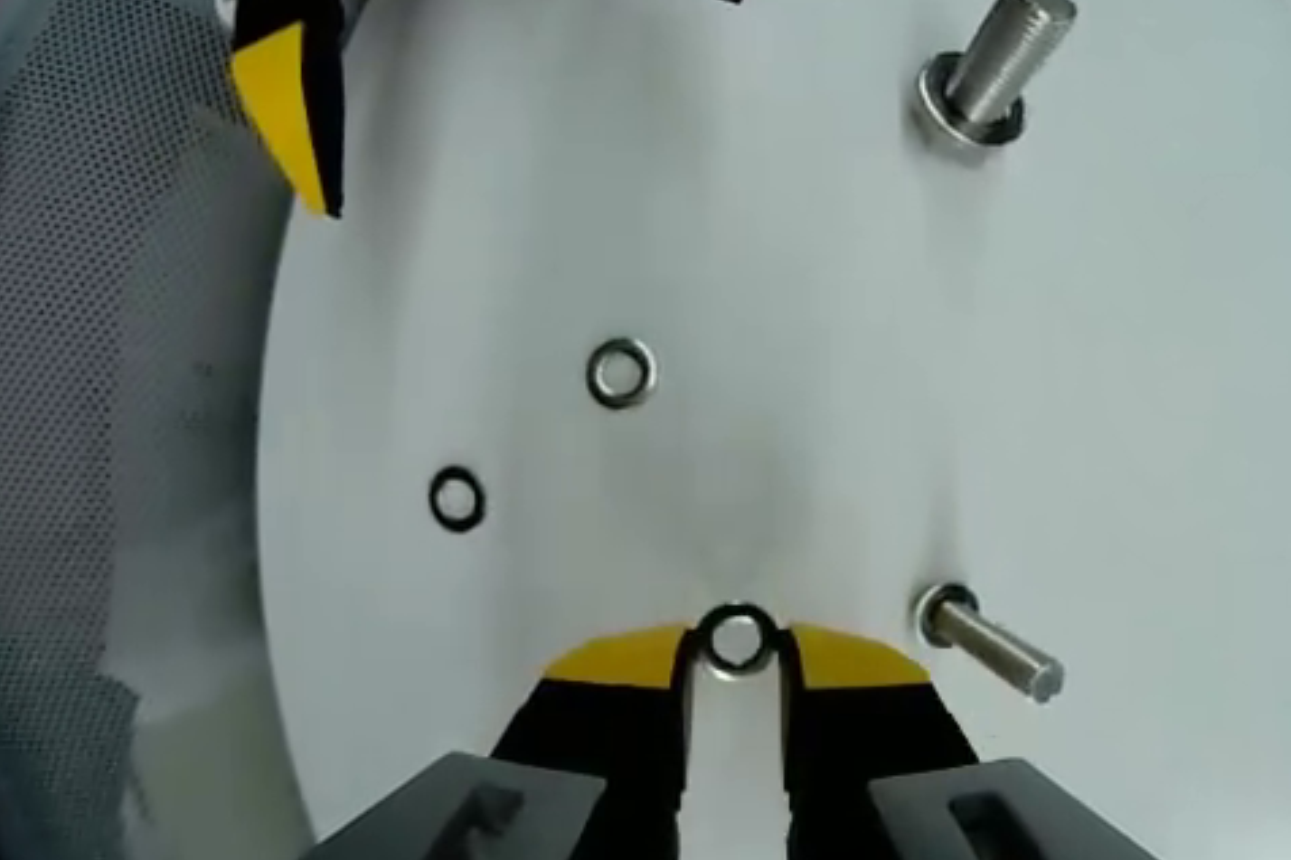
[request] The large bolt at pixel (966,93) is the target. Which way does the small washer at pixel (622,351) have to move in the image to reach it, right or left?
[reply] right
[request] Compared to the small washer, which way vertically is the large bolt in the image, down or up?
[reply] up
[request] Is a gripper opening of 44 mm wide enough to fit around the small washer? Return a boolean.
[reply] true
